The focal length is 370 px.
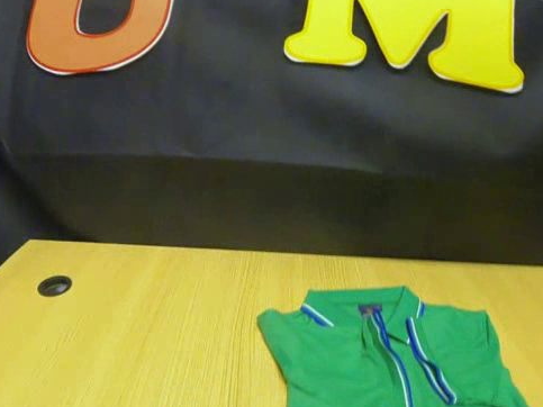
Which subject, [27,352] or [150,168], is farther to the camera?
[150,168]

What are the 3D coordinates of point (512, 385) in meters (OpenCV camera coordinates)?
(0.254, 0.206, 0.268)

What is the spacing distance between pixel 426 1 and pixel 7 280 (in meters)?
0.753

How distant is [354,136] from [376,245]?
8.04 inches

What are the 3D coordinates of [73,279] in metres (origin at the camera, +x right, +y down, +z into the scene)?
(-0.292, 0.115, 0.460)

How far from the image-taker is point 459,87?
1.416ft

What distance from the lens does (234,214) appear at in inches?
21.39

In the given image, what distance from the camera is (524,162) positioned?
476 millimetres

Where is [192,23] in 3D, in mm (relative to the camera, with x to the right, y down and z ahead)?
(-108, -285, 429)

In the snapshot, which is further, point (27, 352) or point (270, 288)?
point (270, 288)

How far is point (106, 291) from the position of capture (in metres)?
0.441

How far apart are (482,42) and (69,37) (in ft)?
1.927

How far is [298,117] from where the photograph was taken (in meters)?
0.474

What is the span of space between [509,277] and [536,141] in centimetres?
27.2

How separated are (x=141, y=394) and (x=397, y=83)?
51.0cm

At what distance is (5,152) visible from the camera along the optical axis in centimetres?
48.4

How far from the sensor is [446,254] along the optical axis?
55.7cm

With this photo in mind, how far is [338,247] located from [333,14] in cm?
39.8

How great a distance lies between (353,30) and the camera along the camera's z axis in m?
0.416

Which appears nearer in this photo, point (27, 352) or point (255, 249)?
point (27, 352)

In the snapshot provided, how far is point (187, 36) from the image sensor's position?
0.436 metres
